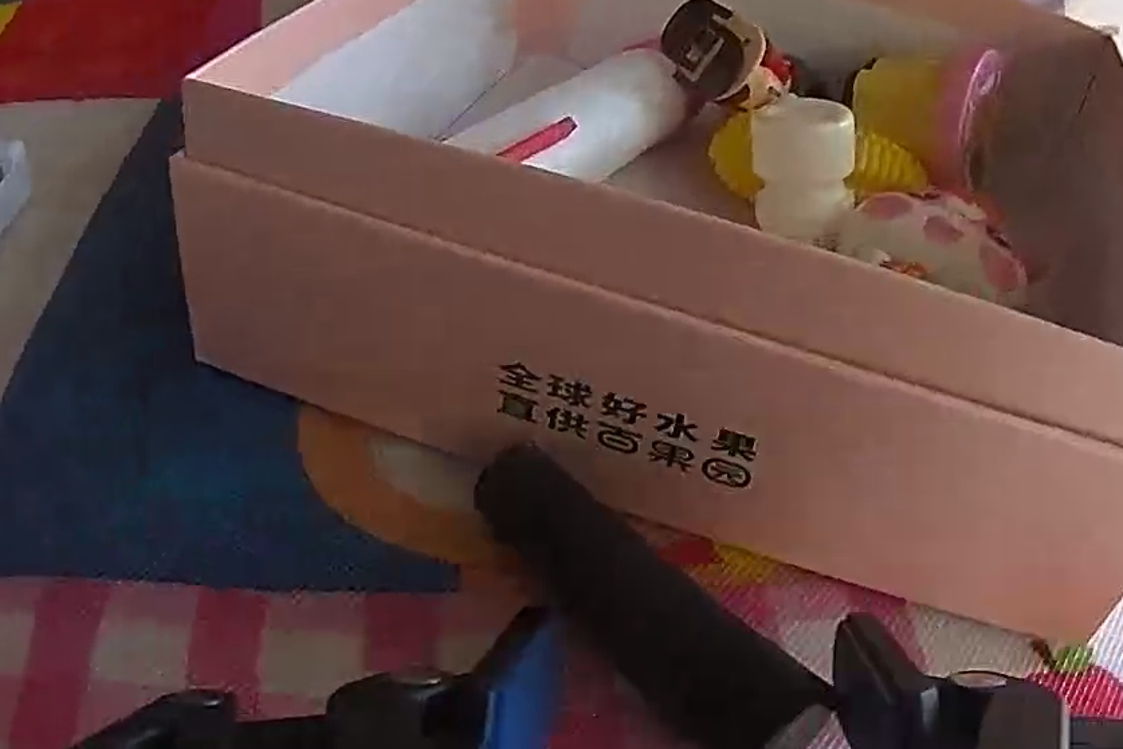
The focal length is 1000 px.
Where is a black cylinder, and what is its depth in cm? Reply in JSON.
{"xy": [713, 679], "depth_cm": 14.7}
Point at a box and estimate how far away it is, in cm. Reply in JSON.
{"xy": [868, 426], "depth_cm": 16.4}
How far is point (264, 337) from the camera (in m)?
0.189
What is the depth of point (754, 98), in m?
0.277
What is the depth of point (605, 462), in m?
0.184
